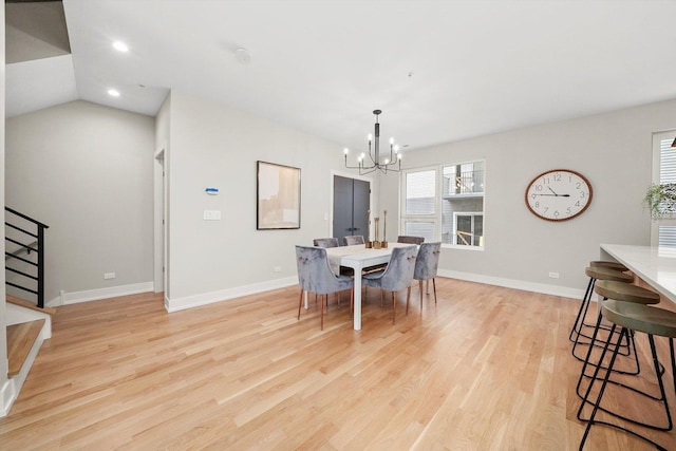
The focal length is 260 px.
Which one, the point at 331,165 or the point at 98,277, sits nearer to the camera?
the point at 98,277

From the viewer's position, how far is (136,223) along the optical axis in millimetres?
3869

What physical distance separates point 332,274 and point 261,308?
1.20 meters

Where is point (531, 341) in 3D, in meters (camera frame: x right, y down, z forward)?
(1.84, 1.10, 2.43)

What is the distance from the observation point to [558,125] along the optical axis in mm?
3941

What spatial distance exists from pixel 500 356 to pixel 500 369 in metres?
0.21

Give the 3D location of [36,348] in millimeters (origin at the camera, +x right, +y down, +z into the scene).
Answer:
(-2513, 1021, 2131)

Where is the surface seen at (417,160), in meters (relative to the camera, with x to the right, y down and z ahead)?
(1.74, -1.43, 5.57)

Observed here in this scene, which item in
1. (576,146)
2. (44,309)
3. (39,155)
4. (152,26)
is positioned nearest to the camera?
(152,26)

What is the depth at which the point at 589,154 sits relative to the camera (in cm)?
372

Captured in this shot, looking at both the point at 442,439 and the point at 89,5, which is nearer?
the point at 442,439

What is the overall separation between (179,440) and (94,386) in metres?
0.94

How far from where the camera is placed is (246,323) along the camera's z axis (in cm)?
279

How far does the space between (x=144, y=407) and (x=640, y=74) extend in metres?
5.20

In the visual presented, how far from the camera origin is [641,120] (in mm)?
3363

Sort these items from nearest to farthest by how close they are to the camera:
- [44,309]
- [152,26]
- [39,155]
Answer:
1. [152,26]
2. [44,309]
3. [39,155]

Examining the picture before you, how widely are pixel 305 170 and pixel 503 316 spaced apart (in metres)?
3.66

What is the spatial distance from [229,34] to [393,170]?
12.6 ft

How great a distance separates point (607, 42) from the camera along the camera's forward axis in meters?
2.18

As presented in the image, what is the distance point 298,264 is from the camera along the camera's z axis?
2.82m

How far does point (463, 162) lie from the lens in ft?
16.2

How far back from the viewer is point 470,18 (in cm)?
194

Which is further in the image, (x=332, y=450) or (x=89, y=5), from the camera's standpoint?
(x=89, y=5)
